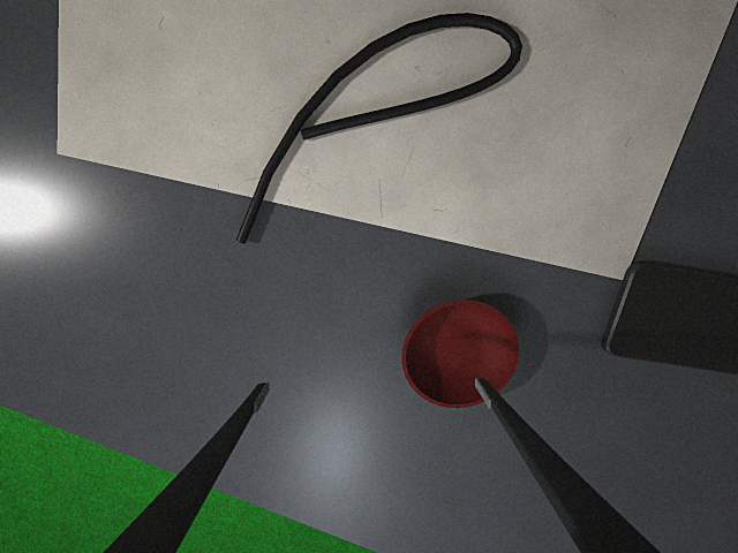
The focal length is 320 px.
the phone near (675, 318) depth value	24 cm.
viewer distance to point (640, 187)	23 cm.
the bowl near (459, 353) distance to camera	25 cm.
point (173, 197) camera depth	23 cm.
distance from camera to point (503, 250)	24 cm.
range to point (611, 12)	20 cm.
point (705, 93) camera range	22 cm.
depth at point (319, 0)	20 cm.
